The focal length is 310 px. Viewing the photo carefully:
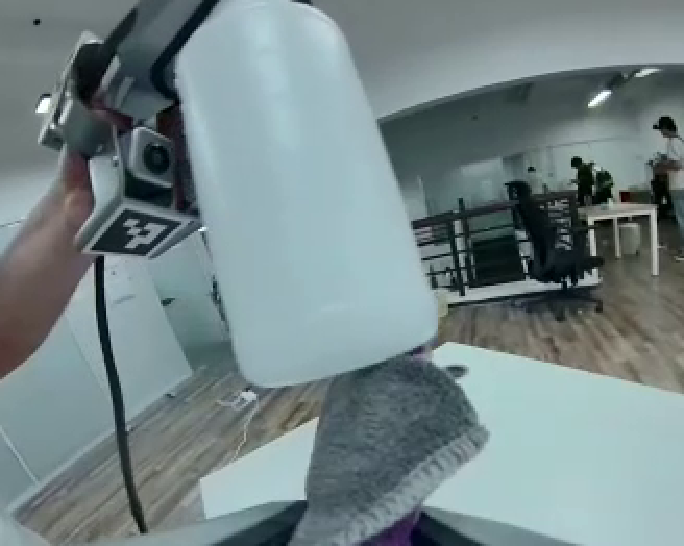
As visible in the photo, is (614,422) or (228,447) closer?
(614,422)

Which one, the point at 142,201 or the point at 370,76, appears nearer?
the point at 142,201

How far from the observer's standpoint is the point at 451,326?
9.500ft

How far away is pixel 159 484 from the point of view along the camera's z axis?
5.163 ft

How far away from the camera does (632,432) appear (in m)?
0.27

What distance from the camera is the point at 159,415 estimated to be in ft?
8.94

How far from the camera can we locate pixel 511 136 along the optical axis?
4799 millimetres

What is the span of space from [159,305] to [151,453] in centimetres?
198.9

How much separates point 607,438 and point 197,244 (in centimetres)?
478.0

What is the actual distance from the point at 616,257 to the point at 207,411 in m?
5.27

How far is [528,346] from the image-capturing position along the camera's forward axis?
2.03m

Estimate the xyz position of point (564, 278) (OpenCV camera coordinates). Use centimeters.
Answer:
(189.4, -3.4, 238.1)

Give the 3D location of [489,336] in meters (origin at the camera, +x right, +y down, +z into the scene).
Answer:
(1.228, 0.495, 2.428)

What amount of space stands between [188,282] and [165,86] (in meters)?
4.39

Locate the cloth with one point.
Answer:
(365, 511)

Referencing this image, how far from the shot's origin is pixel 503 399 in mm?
430

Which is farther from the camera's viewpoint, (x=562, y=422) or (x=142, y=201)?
(x=562, y=422)

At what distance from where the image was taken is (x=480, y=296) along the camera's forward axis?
3.32 m
